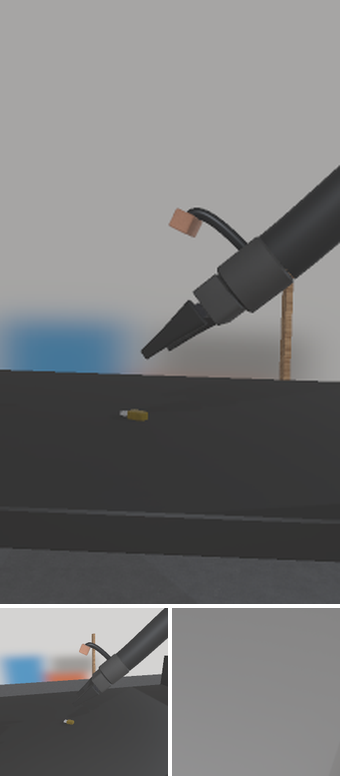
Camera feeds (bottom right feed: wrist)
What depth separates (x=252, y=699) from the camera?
25.6 centimetres

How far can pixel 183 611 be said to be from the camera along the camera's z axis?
283 millimetres

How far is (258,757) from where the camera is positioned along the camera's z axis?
24.4cm

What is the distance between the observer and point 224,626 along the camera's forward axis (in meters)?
0.276

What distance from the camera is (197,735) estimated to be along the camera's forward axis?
252 mm
